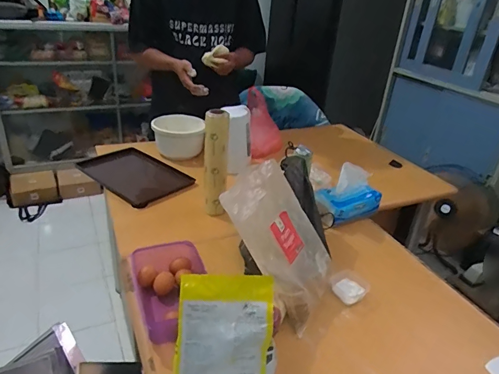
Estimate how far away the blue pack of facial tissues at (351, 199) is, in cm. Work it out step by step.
Edge pixels: (319, 212), (381, 194)
Real size ≈ 19.4 cm
Size in pixels = √((381 − 319)² + (212 − 194)²) = 65 px
Focal length ≈ 380 px
Depth = focal length × real size / size in pixels = 380 × 19.4 / 65 = 113.4 cm
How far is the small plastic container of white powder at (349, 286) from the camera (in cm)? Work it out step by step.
Edge pixels: (334, 274), (360, 300)
Real size ≈ 8.7 cm
Size in pixels = √((360 − 334)² + (300 − 274)²) = 37 px
Depth = focal length × real size / size in pixels = 380 × 8.7 / 37 = 89.4 cm
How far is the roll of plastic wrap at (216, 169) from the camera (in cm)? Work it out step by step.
Edge pixels: (217, 108), (214, 216)
Real size ≈ 30.3 cm
Size in pixels = √((217 − 214)² + (216 − 108)²) = 108 px
Depth = focal length × real size / size in pixels = 380 × 30.3 / 108 = 106.6 cm
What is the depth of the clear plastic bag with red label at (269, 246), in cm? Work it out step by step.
Edge pixels: (242, 171), (316, 302)
Real size ≈ 32.3 cm
Size in pixels = √((316 − 242)² + (302 − 171)²) = 150 px
Depth = focal length × real size / size in pixels = 380 × 32.3 / 150 = 81.8 cm
